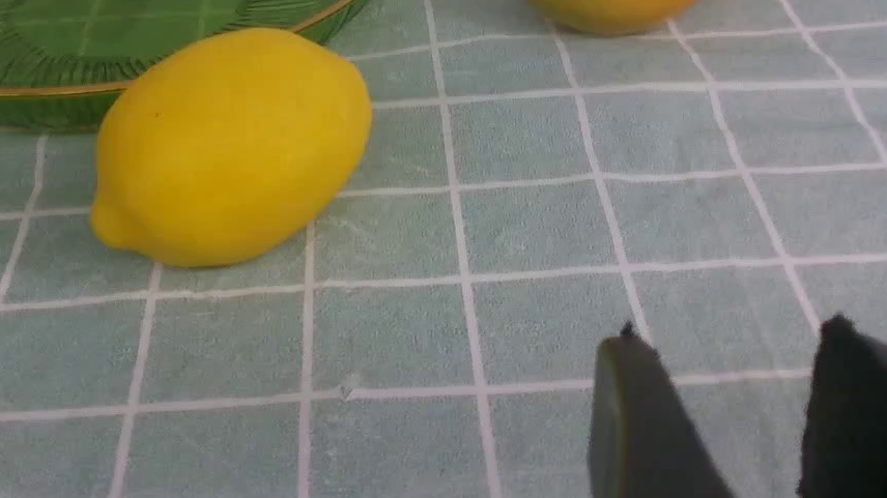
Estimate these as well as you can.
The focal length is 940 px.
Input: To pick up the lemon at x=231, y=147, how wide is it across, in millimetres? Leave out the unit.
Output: 77
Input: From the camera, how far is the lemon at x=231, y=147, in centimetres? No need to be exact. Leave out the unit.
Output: 25
